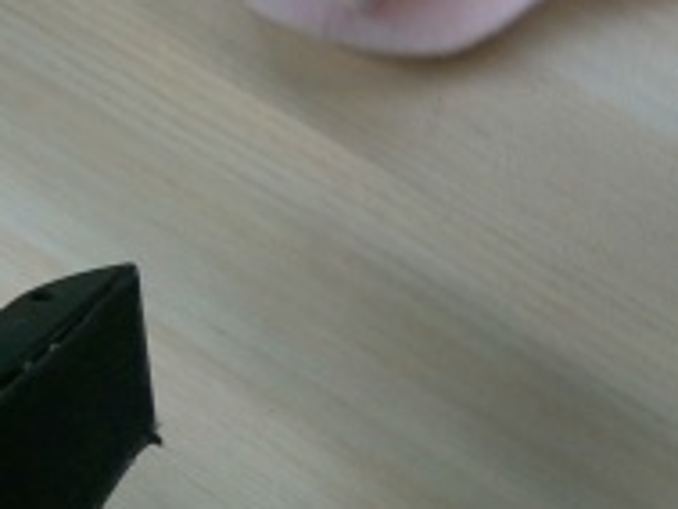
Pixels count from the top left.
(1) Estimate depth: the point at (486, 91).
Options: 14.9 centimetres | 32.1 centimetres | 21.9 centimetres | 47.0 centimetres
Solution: 14.9 centimetres
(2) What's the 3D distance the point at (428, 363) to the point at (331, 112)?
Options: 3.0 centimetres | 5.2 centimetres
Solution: 5.2 centimetres
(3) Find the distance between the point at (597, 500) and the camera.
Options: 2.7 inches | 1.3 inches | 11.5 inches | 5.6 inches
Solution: 5.6 inches
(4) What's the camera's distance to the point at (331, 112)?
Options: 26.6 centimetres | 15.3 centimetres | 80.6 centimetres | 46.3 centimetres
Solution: 15.3 centimetres
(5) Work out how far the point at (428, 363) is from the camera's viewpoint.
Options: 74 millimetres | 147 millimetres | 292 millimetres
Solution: 147 millimetres
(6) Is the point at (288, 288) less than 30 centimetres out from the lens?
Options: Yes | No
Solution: Yes
